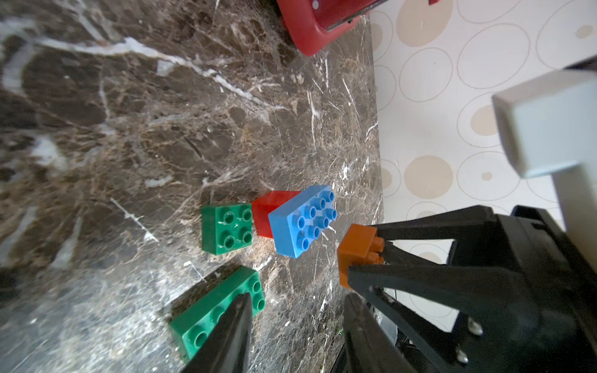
From the image, the width of the blue brick @ (x=299, y=220) is estimated at 3.5 cm.
The camera sees the blue brick @ (x=299, y=220) at a depth of 15.3 cm.
